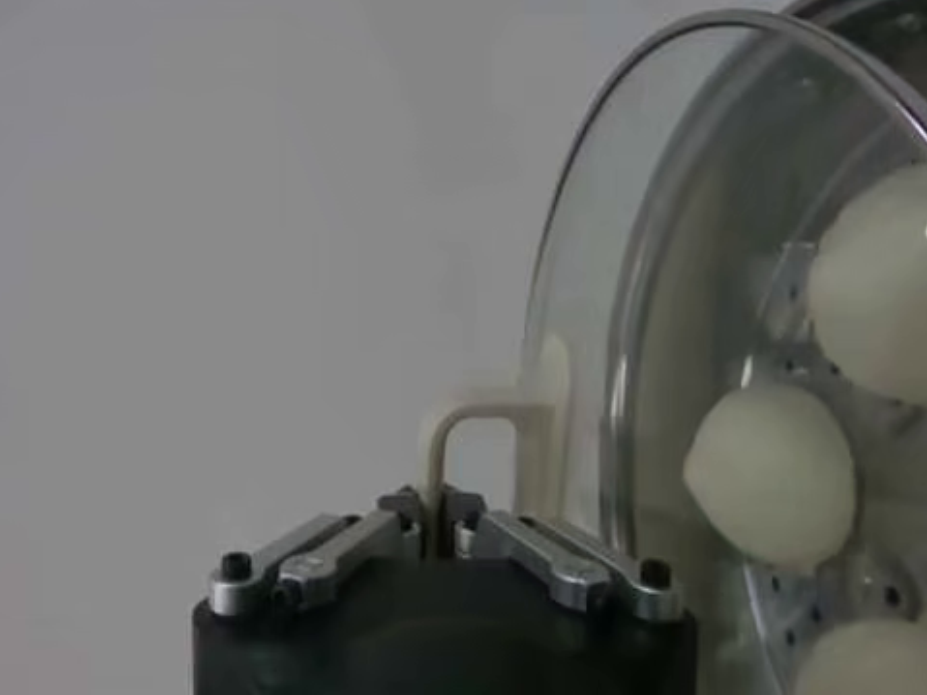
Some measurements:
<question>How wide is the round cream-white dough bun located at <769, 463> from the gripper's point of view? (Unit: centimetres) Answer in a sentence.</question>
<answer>For the round cream-white dough bun located at <769, 463>, the width is 6.3 centimetres.</answer>
